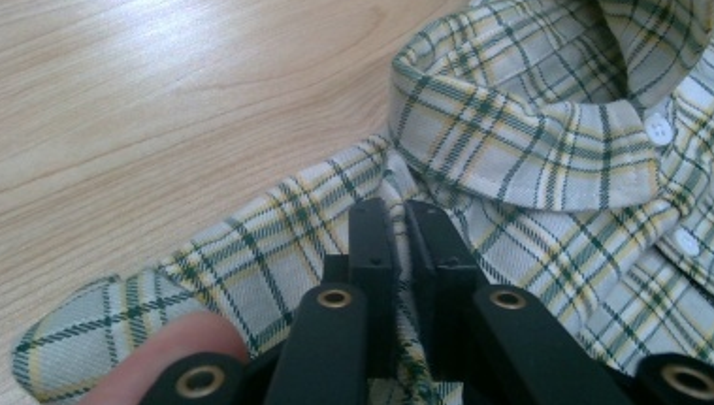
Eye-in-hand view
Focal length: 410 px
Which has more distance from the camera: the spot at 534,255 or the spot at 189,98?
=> The spot at 189,98.
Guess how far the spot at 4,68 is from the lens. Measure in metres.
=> Approx. 0.149 m.
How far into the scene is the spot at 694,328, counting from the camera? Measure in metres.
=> Approx. 0.120 m.
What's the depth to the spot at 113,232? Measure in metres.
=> Approx. 0.127 m.
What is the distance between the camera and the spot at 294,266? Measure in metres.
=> Approx. 0.105 m.
